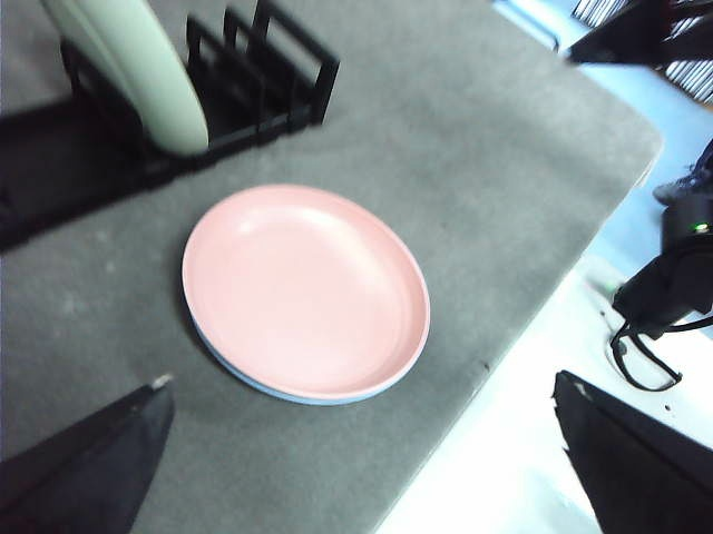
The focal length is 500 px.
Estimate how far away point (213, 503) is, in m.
0.323
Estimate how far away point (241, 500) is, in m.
0.329
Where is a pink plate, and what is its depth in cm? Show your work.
Pixel: (308, 295)
Edges: (195, 229), (415, 360)
Size in pixels = sqrt((415 - 195)^2 + (360 - 229)^2) = 256 px
Actual size: about 20.0 cm
Depth = focal length * actual size / size in pixels = 500 * 20.0 / 256 = 39.1 cm
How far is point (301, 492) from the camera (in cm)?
34.3
